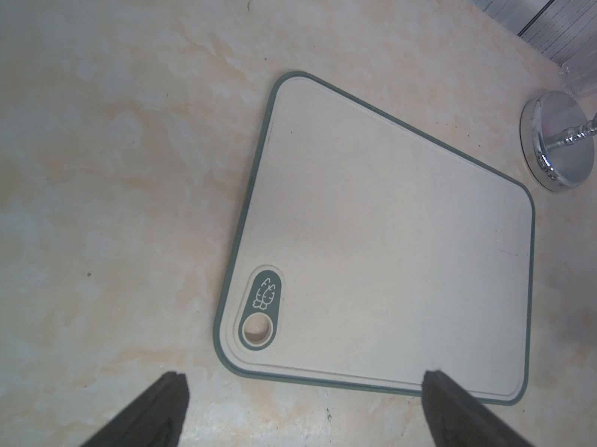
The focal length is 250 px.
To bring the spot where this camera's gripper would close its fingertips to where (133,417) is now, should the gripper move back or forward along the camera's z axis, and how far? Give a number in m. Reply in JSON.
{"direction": "back", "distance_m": 0.028}

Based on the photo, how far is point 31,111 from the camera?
180 millimetres

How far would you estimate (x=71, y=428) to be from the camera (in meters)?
0.17

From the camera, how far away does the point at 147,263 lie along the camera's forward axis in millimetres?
196

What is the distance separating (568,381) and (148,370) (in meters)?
0.55

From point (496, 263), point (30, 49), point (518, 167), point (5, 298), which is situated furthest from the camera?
point (518, 167)

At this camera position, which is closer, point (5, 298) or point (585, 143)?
point (5, 298)

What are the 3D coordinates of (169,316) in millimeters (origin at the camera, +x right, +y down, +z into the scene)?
(-104, 71, 198)

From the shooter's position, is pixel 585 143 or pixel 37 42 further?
pixel 585 143

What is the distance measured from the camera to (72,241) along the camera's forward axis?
180mm

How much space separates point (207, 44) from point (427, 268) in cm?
32.0

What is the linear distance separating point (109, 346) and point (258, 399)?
126 mm

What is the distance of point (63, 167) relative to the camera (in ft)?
0.60

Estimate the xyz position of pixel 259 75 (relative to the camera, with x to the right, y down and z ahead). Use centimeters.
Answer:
(-3.9, -13.8, 25.0)

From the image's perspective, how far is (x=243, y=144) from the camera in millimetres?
236

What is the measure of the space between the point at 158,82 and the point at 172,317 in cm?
18.8

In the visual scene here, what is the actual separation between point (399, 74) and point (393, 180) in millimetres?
131

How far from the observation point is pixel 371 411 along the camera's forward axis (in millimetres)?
252

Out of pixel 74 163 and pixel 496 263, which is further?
pixel 496 263

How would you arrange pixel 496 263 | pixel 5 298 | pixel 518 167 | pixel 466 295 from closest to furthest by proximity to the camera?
pixel 5 298, pixel 466 295, pixel 496 263, pixel 518 167

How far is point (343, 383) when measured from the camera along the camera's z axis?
24.2 centimetres

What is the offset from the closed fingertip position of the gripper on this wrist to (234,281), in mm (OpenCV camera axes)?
(-53, -4, 122)

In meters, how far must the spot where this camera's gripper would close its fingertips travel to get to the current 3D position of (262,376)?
0.14

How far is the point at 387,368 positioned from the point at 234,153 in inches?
10.04

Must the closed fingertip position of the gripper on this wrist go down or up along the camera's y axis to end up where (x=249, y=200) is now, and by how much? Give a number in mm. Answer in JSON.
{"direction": "up", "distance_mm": 71}

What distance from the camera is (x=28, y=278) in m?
0.17

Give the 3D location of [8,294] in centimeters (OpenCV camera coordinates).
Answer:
(-19.9, 4.6, 16.4)
